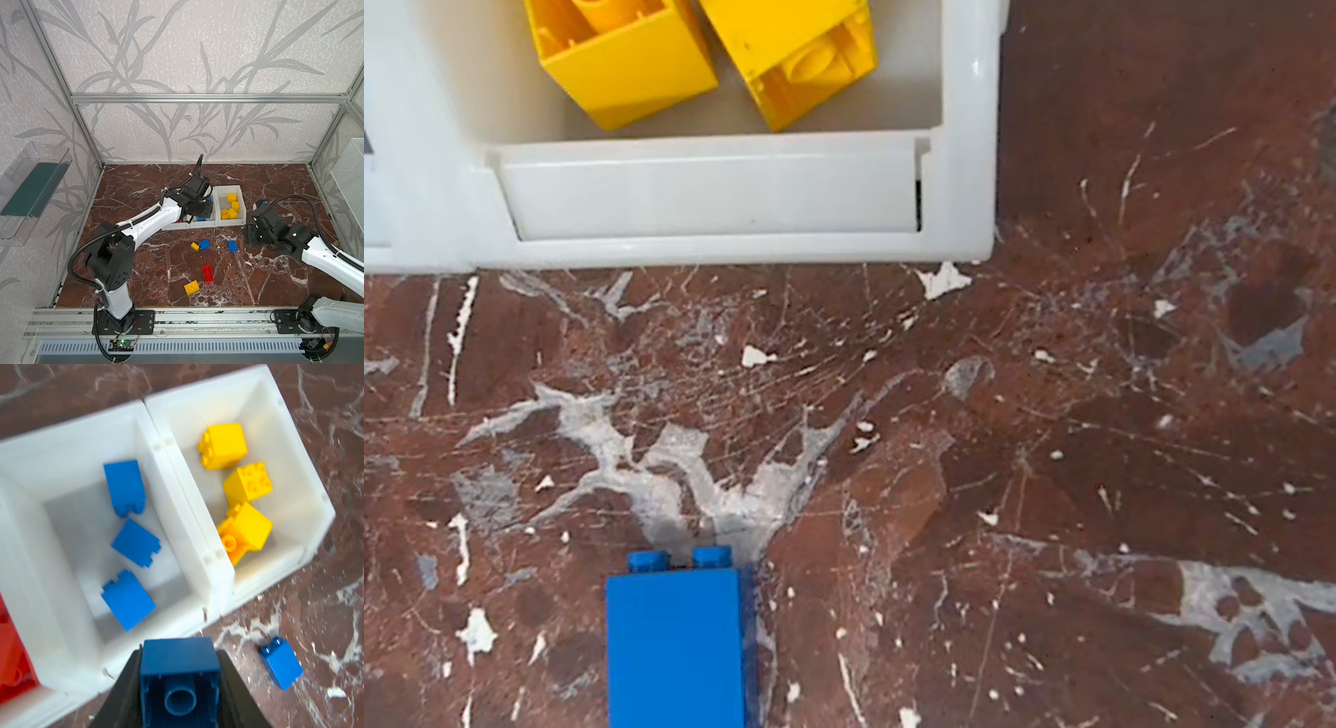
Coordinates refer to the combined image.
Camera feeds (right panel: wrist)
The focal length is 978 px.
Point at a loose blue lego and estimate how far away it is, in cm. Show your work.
Pixel: (676, 660)
Edge pixels: (607, 657), (755, 651)
Size in the image = √((755 − 607)² + (657 − 651)²) = 148 px
True size ≈ 3.4 cm
Depth = focal length × true size ÷ size in the image = 978 × 3.4 ÷ 148 = 22.5 cm
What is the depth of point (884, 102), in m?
0.246
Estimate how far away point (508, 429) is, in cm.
25.1
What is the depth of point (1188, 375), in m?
0.228
